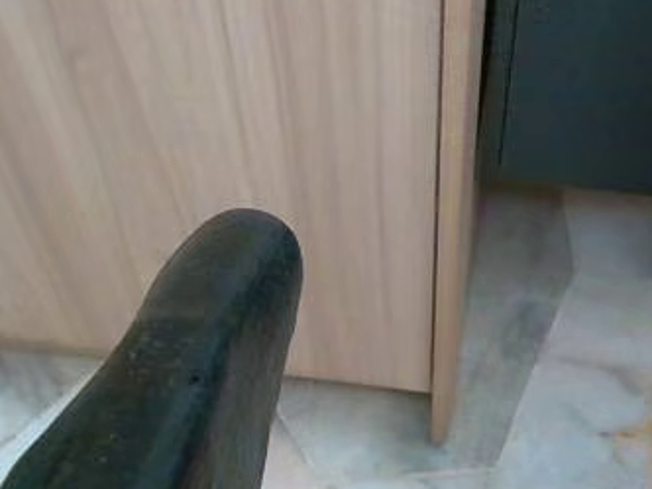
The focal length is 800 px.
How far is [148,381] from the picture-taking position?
0.07m

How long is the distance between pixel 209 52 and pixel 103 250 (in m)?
0.24

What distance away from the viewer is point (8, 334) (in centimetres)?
81.9

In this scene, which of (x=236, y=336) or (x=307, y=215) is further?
(x=307, y=215)

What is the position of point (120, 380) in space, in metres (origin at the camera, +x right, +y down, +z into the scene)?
(-0.017, 0.011, 0.069)

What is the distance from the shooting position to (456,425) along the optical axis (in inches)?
32.09

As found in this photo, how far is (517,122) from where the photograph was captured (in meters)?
0.69

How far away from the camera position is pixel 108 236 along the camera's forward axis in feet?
2.18

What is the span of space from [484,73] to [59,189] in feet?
1.15

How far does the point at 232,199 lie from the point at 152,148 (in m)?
0.07

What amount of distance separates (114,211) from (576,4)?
38.9 cm

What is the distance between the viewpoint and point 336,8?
45.9cm

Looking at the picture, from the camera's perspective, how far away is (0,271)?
0.74m

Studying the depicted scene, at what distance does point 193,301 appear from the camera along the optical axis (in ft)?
0.27

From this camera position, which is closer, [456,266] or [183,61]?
[183,61]

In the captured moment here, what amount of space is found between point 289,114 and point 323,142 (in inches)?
1.14

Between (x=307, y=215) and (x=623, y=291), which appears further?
(x=623, y=291)

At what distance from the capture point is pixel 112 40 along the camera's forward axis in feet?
1.69

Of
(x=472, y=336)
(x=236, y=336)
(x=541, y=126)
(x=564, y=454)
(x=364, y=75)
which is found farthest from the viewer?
(x=472, y=336)

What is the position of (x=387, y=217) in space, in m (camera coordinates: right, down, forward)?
(0.045, -0.020, 0.575)

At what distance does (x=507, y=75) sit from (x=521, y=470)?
0.39 metres

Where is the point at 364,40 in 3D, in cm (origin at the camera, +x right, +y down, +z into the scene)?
(2.3, -12.0, 47.0)

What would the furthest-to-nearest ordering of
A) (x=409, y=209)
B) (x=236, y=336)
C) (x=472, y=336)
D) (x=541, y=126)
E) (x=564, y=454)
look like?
(x=472, y=336), (x=564, y=454), (x=541, y=126), (x=409, y=209), (x=236, y=336)
